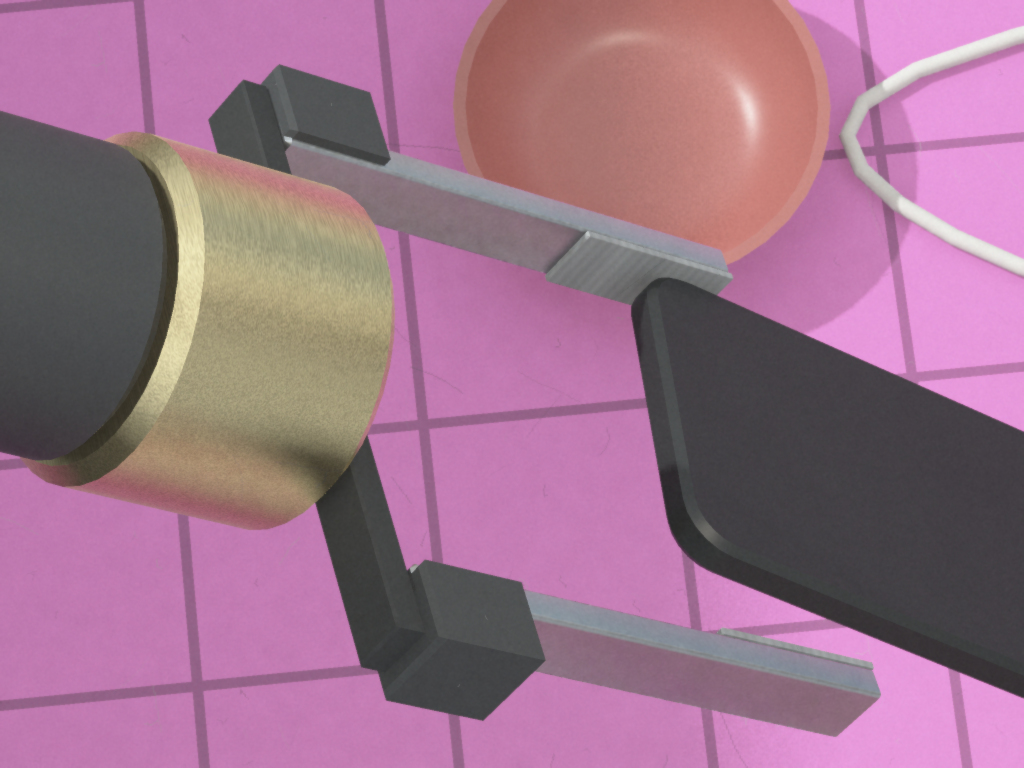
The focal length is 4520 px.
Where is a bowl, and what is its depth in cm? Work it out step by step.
Position in the image: (649, 111)
Edges: (455, 132), (828, 132)
Size in the image = 828 - 455 = 373 px
Physical size ≈ 8.9 cm
Depth = focal length × physical size / size in the image = 4520 × 8.9 / 373 = 107.8 cm
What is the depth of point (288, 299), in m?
0.731
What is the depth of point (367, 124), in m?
0.810
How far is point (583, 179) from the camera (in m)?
1.098
